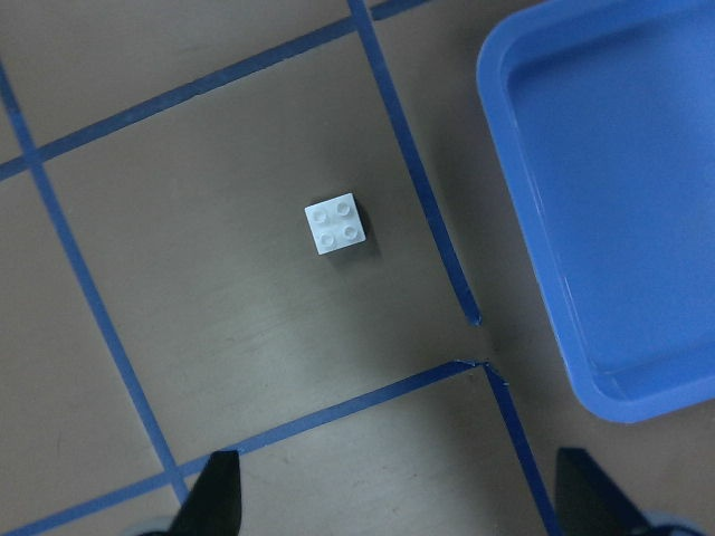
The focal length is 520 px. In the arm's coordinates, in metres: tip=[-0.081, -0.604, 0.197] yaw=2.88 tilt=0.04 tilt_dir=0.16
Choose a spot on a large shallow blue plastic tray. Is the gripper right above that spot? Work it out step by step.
Large shallow blue plastic tray: at (597, 88)
Where the gripper would land: (388, 318)
Offset right in the image ≈ 0.135 m
Offset up in the image ≈ 0.151 m
Image right, in the arm's axes = (cos(yaw), sin(yaw)) = (cos(2.88), sin(2.88)) = (-0.966, 0.259)
Image up, in the arm's axes = (-sin(yaw), cos(yaw)) = (-0.259, -0.966)
Move = offset right * image right + offset up * image up = 0.135 * (-0.966, 0.259) + 0.151 * (-0.259, -0.966) = (-0.170, -0.111) m
Goal = tip + move = (-0.081, -0.604) + (-0.170, -0.111) = (-0.251, -0.715) m
Distance to move = sqrt((-0.170)^2 + (-0.111)^2) = 0.203 m
Lined up (within 0.02 m)? 0.203 >= 0.02, so no
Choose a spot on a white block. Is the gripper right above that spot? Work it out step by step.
White block: at (333, 218)
Where the gripper would land: (388, 318)
Offset right in the image ≈ -0.037 m
Offset up in the image ≈ 0.069 m
Image right, in the arm's axes = (cos(yaw), sin(yaw)) = (cos(2.88), sin(2.88)) = (-0.966, 0.259)
Image up, in the arm's axes = (-sin(yaw), cos(yaw)) = (-0.259, -0.966)
Move = offset right * image right + offset up * image up = -0.037 * (-0.966, 0.259) + 0.069 * (-0.259, -0.966) = (0.018, -0.076) m
Goal = tip + move = (-0.081, -0.604) + (0.018, -0.076) = (-0.063, -0.680) m
Distance to move = sqrt(0.018^2 + (-0.076)^2) = 0.078 m
Lined up (within 0.02 m)? 0.078 >= 0.02, so no
